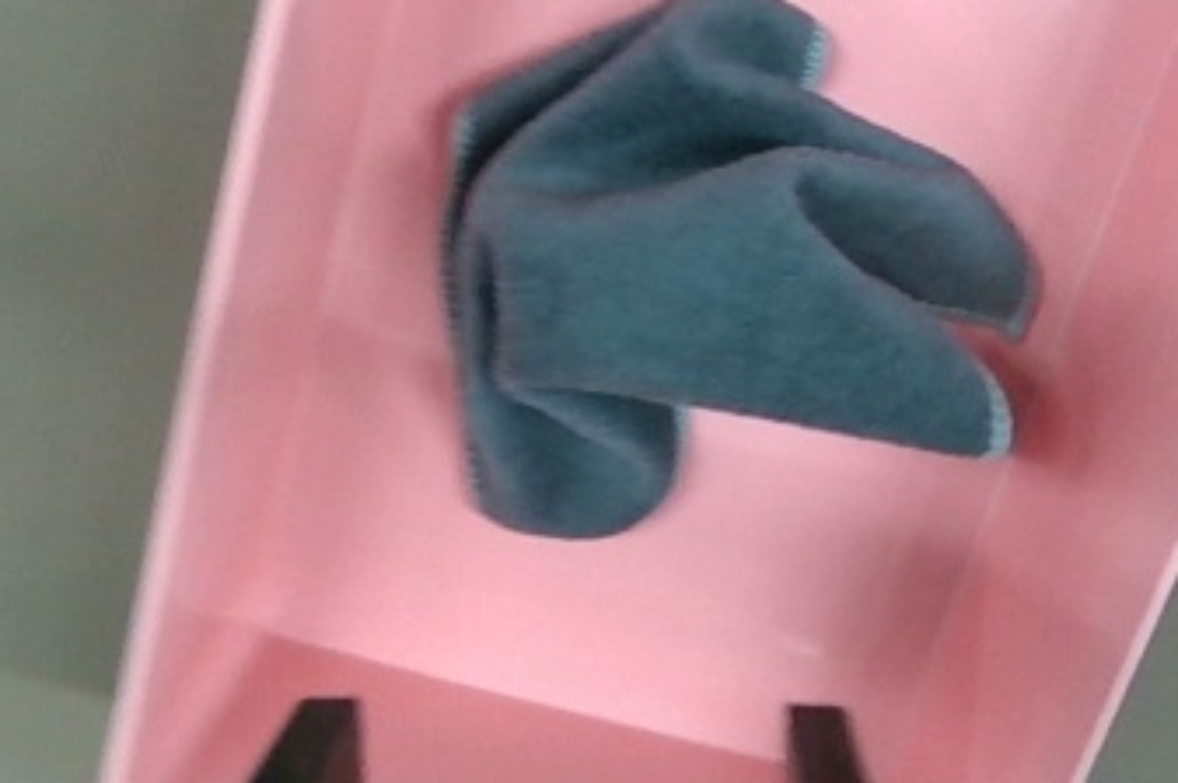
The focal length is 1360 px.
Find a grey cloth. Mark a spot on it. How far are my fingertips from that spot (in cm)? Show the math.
Where the fingertips would meet: pixel (580, 777), depth ≈ 16.4 cm
Grey cloth: pixel (679, 235), depth ≈ 34.3 cm
Forward = object depth − fingertip depth = 34.3 − 16.4 = 17.9 cm
Right of the fingertips ≈ 1.3 cm
Down from the fingertips ≈ -7.2 cm
Distance = √(forward² + right² + down²) = √(17.9² + 1.3² + (-7.2)²) = 19.3 cm
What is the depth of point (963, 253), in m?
0.380
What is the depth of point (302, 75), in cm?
31.9
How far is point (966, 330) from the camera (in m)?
0.421
